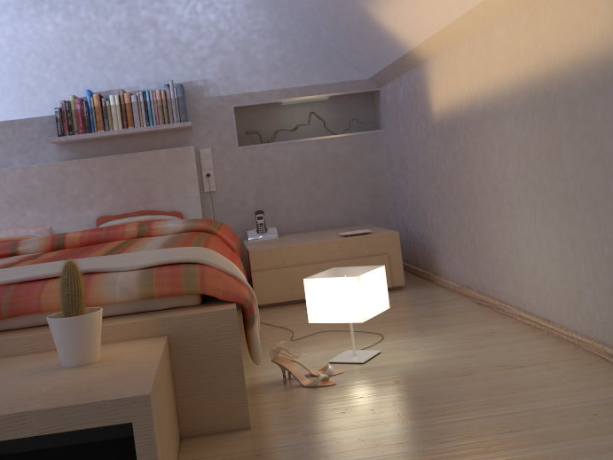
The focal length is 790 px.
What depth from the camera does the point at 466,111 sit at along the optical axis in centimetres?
369

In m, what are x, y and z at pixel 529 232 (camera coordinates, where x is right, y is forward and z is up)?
(0.88, 3.15, -0.01)

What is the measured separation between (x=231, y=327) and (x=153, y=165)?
301 centimetres

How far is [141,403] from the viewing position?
5.43 feet

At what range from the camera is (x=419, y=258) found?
16.2ft

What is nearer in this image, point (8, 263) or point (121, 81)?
point (8, 263)

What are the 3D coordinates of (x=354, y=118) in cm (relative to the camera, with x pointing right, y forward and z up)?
(33, 549, 78)

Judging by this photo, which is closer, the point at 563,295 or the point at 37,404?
the point at 37,404

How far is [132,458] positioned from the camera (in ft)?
6.63

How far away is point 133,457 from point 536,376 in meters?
1.28

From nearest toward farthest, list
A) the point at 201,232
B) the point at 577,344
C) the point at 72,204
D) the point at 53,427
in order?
the point at 53,427, the point at 577,344, the point at 201,232, the point at 72,204

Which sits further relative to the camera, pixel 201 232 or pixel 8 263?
pixel 201 232

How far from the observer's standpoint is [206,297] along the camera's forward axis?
2.58 metres

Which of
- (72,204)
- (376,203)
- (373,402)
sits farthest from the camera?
(376,203)

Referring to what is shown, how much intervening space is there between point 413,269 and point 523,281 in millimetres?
1768

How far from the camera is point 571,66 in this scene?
260 centimetres

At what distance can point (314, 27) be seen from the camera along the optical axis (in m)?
5.19

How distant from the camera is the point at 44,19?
509 cm

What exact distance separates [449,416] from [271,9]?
12.0 feet

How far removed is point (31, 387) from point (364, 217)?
3.76 meters

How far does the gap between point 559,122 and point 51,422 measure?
195cm

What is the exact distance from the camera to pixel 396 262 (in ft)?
14.8

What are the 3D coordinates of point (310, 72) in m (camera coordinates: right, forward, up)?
(0.02, 5.32, 1.07)
